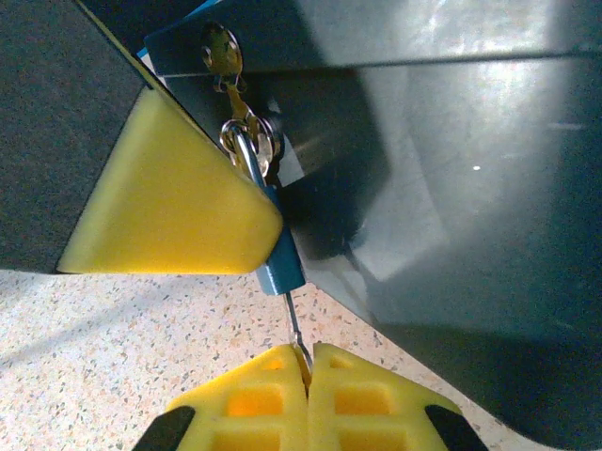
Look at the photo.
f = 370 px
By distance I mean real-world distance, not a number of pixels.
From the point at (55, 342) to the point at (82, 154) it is 24 centimeters.
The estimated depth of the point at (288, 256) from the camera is 8 centimeters.
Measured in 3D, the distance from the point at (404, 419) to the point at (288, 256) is 4 centimeters.
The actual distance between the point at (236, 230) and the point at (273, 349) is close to 3 centimeters.
